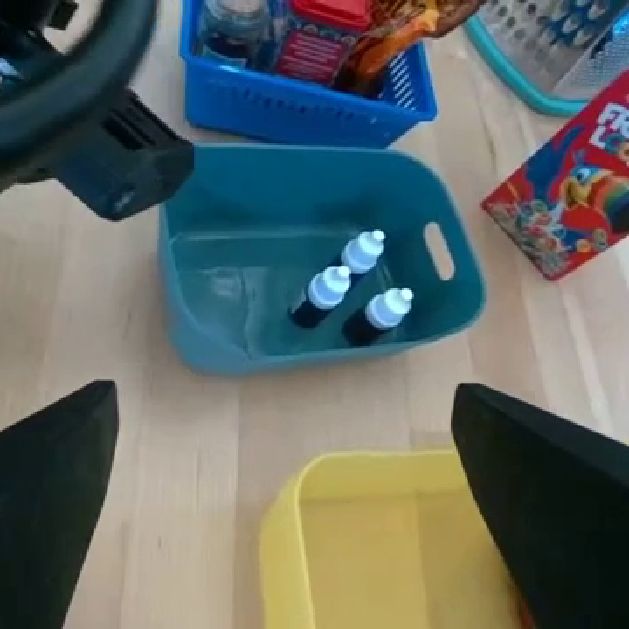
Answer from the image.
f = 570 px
[request] Relative to the gripper, where exactly is the teal bin near (205, 208): left/right, above/below, ahead/behind?
[reply] 2.8 centimeters left / 0.1 centimeters up / 20.0 centimeters forward.
